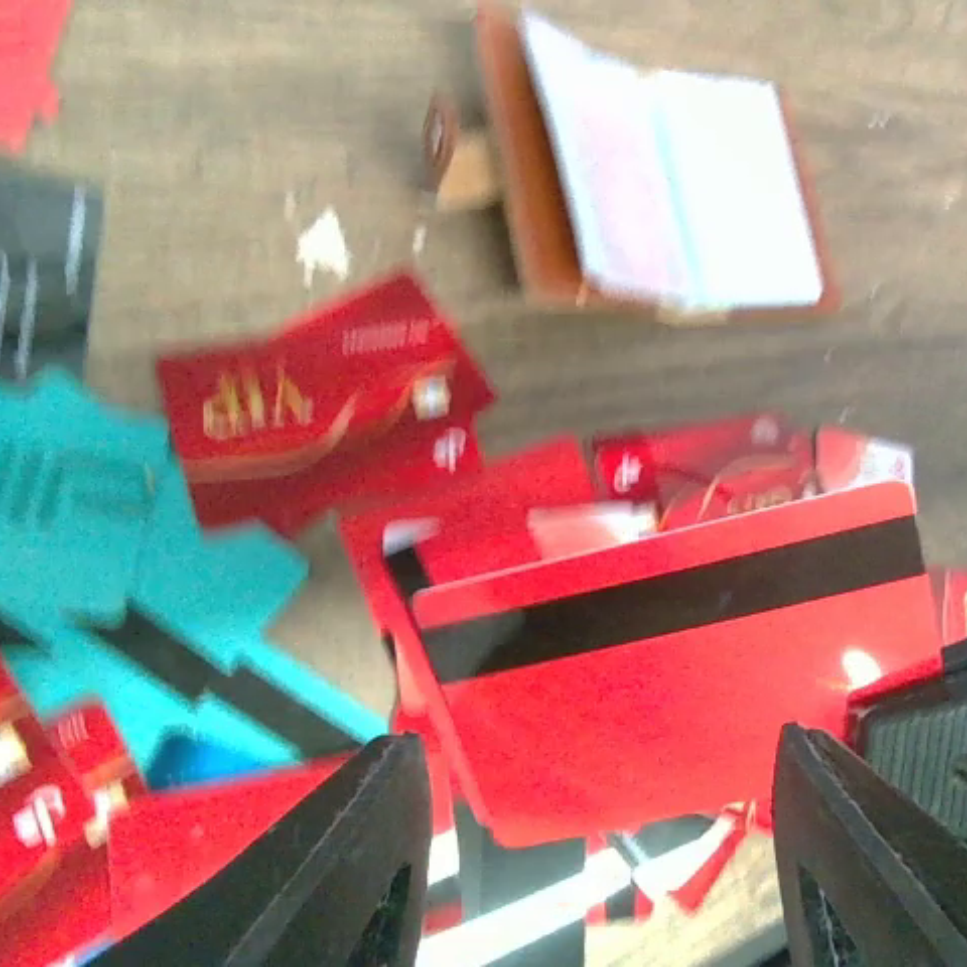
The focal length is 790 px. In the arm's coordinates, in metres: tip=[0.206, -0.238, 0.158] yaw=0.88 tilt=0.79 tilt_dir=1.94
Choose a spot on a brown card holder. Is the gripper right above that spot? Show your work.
Brown card holder: at (502, 162)
Going straight down, the gripper lands at: (488, 750)
Error right in the picture: about 0.025 m
Error up in the picture: about 0.172 m
Picture right, in the arm's axes = (cos(yaw), sin(yaw)) = (cos(0.88), sin(0.88)) = (0.637, 0.771)
Picture up, in the arm's axes = (-sin(yaw), cos(yaw)) = (-0.771, 0.637)
Move = error right * picture right + error up * picture up = 0.025 * (0.637, 0.771) + 0.172 * (-0.771, 0.637) = (-0.117, 0.129) m
New position = tip + move = (0.206, -0.238) + (-0.117, 0.129) = (0.089, -0.109) m
Distance to move = sqrt((-0.117)^2 + 0.129^2) = 0.174 m
Lined up (within 0.02 m)? 0.174 >= 0.02, so no
